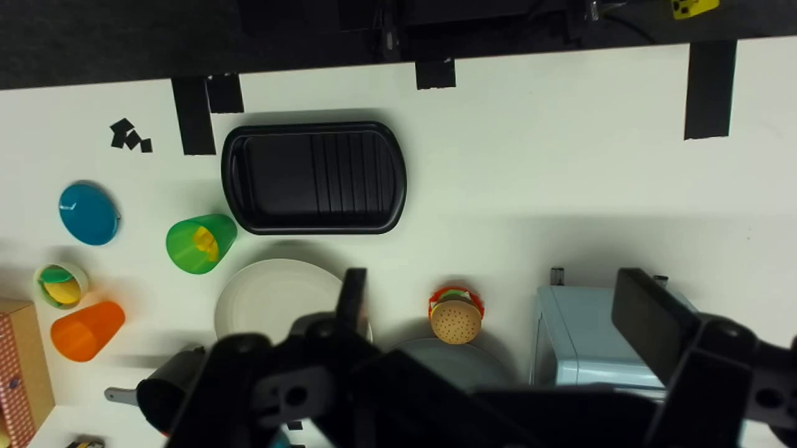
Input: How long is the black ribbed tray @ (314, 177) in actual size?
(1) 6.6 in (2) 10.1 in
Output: 2
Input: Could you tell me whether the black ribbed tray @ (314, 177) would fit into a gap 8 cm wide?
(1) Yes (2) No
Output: 2
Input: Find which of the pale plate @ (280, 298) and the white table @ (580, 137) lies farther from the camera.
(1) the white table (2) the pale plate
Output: 2
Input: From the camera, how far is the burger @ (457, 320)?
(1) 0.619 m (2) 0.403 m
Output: 1
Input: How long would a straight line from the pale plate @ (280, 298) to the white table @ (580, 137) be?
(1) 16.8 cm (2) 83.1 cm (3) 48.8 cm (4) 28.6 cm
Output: 3
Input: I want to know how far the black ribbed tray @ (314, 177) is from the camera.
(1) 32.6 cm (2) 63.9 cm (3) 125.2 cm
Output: 2
